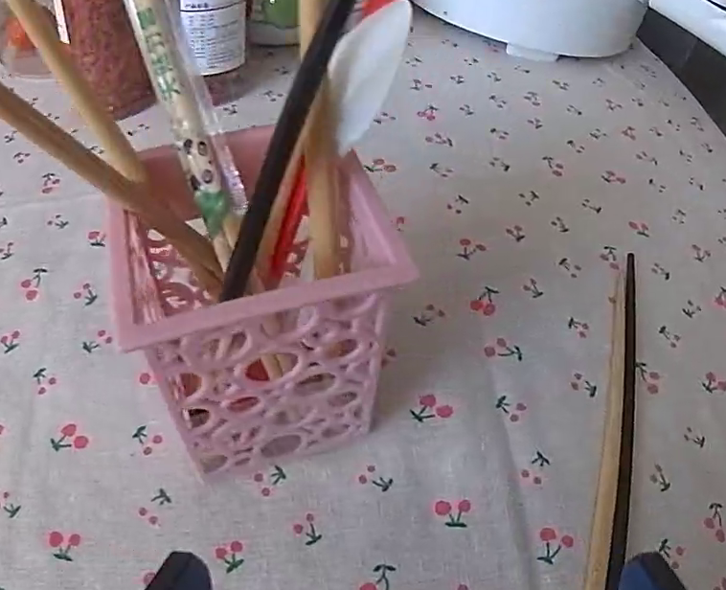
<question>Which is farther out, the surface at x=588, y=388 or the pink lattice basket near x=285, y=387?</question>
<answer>the surface at x=588, y=388</answer>
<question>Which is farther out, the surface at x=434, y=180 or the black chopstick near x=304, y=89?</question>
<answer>the surface at x=434, y=180</answer>
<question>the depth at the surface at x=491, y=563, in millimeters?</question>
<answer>195mm</answer>
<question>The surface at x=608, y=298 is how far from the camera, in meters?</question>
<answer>0.285m</answer>
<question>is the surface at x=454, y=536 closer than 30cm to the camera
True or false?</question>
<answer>true</answer>
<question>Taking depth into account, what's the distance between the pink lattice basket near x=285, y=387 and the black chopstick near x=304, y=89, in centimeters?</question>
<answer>8.8cm</answer>
